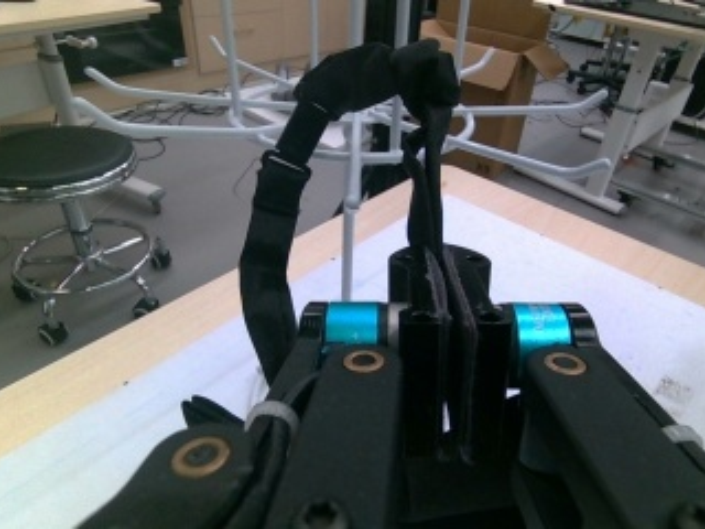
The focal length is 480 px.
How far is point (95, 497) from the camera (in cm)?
26.3
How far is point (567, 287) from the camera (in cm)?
45.6
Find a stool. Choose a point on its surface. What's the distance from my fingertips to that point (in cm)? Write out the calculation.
Where the fingertips would meet: pixel (428, 296), depth ≈ 11.4 cm
Stool: pixel (58, 164), depth ≈ 99.5 cm
Ahead = object depth − fingertip depth = 99.5 − 11.4 = 88.1 cm
Right of the fingertips ≈ -70.1 cm
Down from the fingertips ≈ -21.8 cm
Straight-line distance = √(ahead² + right² + down²) = √(88.1² + (-70.1)² + (-21.8)²) = 114.7 cm
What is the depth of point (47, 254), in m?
1.308
